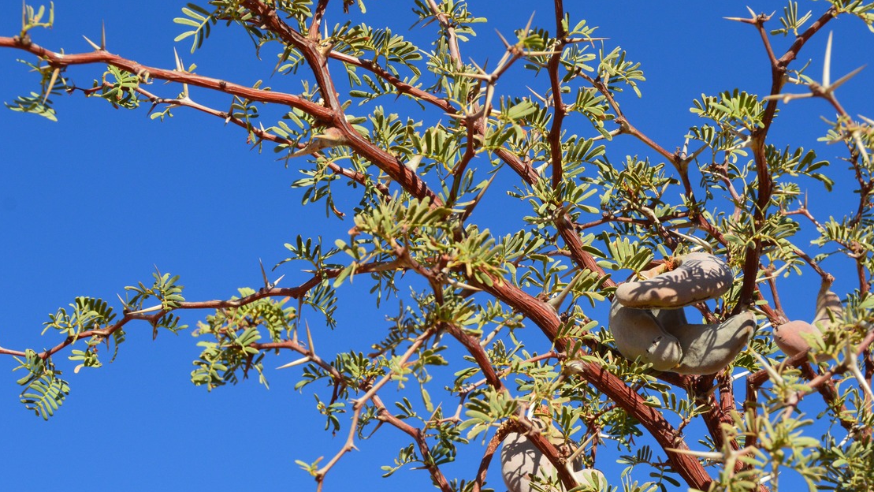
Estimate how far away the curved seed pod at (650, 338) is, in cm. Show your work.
Edges: (608, 326), (682, 352)
Real span: about 18.2 cm
Span in pixels = sqrt((682 - 608)^2 + (352 - 326)^2) = 78 px
Focal length: about 1050 px
Depth = focal length * real span / span in pixels = 1050 * 18.2 / 78 = 245.0 cm
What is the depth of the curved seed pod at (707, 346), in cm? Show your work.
Edges: (657, 319), (755, 322)
Real span: about 22.8 cm
Span in pixels = sqrt((755 - 657)^2 + (322 - 319)^2) = 98 px
Depth = focal length * real span / span in pixels = 1050 * 22.8 / 98 = 244.3 cm
